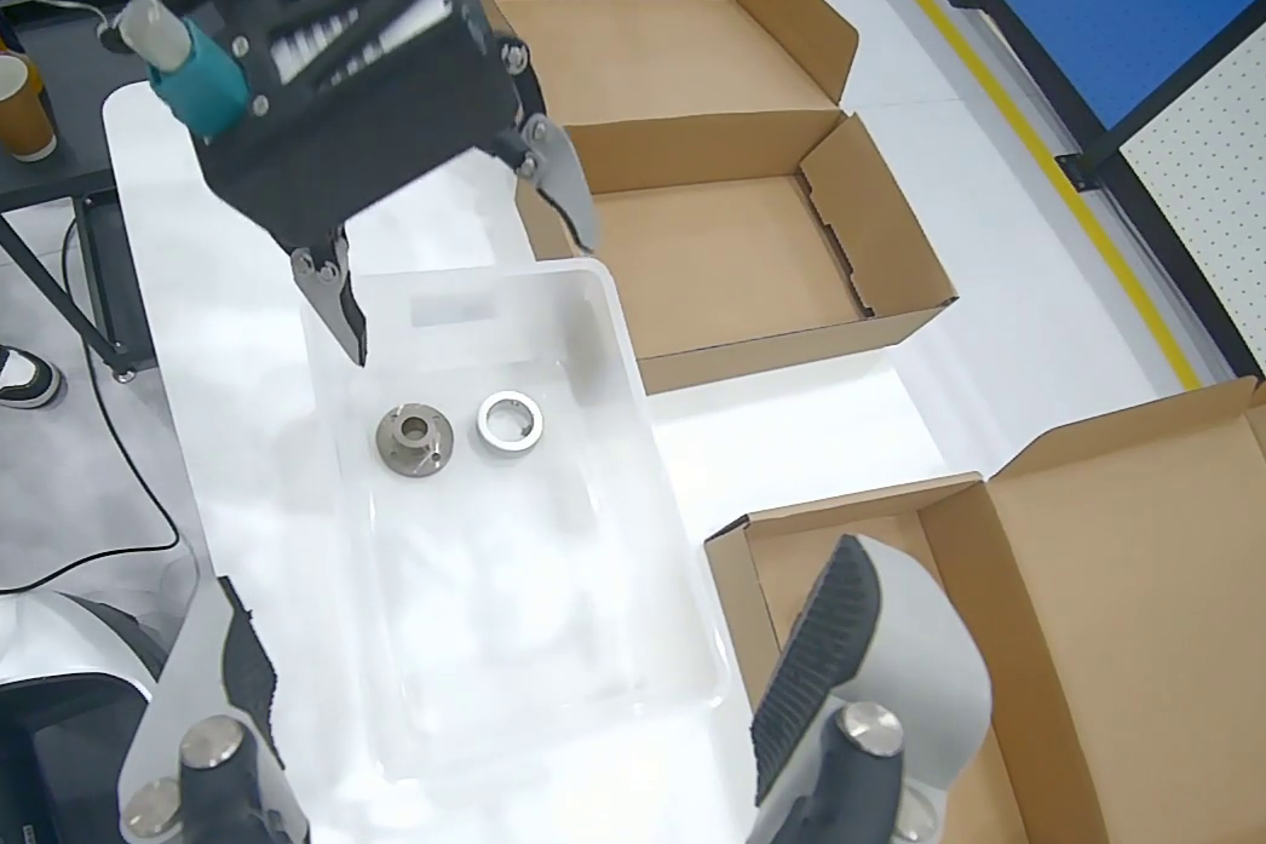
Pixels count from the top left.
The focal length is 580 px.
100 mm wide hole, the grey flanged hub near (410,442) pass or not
Yes
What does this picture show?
A robot workspace with a white plastic bin holding a grey flanged metal part and a white ring, next to two open cardboard boxes, with gripper fingers in the foreground and another gripper above.
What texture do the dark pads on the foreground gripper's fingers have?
The dark pads have a ridged texture.
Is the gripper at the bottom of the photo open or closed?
It is open, with its two fingers spread apart.
